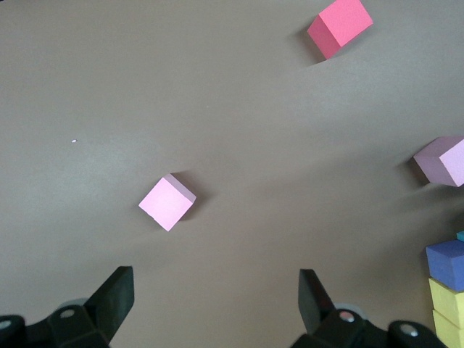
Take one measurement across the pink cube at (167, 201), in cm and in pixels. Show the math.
Physical size ≈ 6.3 cm
Edges: (152, 188), (183, 215)
Size in pixels = √((183 − 152)² + (215 − 188)²) = 41 px
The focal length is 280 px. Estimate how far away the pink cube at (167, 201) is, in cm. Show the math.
Distance from the camera = focal length × physical size ÷ size in pixels = 280 × 6.3 ÷ 41 = 43.0 cm
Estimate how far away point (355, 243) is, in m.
0.512
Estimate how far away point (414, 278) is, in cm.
52.3
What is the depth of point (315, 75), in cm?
47.9
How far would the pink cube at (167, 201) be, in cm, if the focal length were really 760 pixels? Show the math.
Distance from the camera = focal length × physical size ÷ size in pixels = 760 × 6.3 ÷ 41 = 116.8 cm
